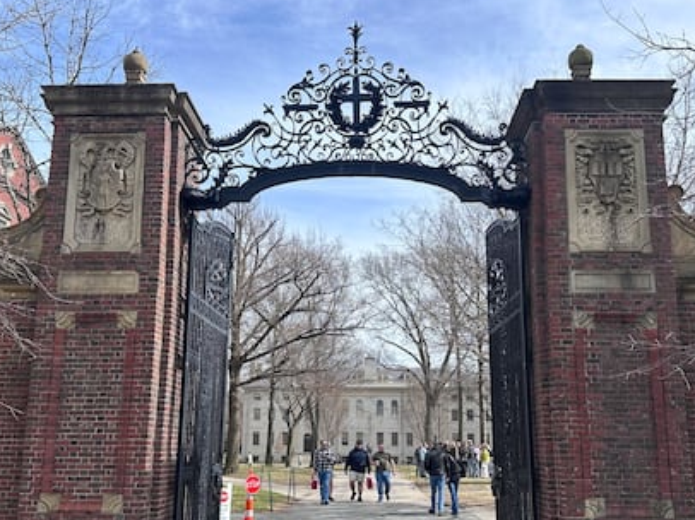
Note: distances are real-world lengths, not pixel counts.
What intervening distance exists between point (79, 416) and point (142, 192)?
2.64m

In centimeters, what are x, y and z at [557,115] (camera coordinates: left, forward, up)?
(-245, 872, 168)

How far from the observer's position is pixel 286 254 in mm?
29663

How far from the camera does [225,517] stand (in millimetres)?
14795

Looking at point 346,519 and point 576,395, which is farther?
point 346,519

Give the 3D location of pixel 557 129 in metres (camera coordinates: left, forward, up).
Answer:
(-2.44, 8.68, 1.52)

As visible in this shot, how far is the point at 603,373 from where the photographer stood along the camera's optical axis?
26.2 feet

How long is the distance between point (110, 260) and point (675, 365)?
250 inches

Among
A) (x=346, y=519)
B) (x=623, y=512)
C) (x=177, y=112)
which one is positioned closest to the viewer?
(x=623, y=512)

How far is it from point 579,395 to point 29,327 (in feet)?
20.5

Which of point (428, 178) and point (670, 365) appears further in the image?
point (428, 178)

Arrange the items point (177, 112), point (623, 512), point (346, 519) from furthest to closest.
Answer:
point (346, 519)
point (177, 112)
point (623, 512)

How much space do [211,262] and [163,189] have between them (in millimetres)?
1368

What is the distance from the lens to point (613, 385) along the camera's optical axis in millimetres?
7935

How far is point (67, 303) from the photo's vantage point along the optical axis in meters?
8.34

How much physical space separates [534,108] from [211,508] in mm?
6493

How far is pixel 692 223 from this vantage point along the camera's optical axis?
8553mm

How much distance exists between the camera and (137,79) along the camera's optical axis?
9173 mm

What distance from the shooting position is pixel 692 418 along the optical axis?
793 cm

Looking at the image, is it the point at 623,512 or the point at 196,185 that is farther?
the point at 196,185

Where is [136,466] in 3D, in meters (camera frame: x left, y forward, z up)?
(2.28, 7.83, -2.22)

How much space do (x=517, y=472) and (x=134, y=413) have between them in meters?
4.60

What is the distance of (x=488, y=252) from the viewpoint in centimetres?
1064
